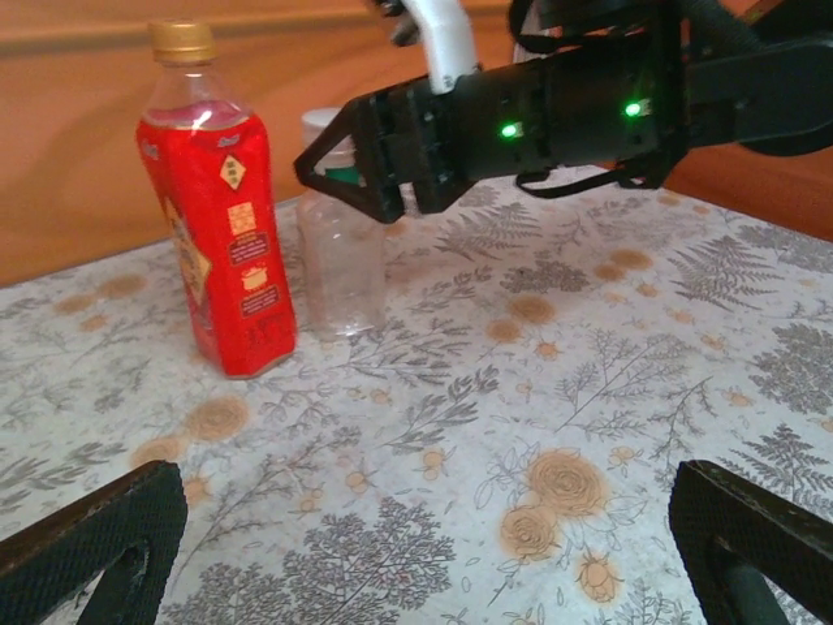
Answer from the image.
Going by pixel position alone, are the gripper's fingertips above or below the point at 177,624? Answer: above
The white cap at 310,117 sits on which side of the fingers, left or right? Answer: left
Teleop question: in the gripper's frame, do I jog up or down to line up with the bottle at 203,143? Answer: up
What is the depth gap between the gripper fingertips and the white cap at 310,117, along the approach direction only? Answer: 26.6 centimeters
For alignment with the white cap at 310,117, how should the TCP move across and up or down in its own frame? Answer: left by 7.1 centimeters / up by 4.0 centimeters
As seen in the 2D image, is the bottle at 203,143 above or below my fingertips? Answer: above
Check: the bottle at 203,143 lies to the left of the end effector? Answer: yes
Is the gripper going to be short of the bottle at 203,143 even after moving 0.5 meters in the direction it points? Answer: no
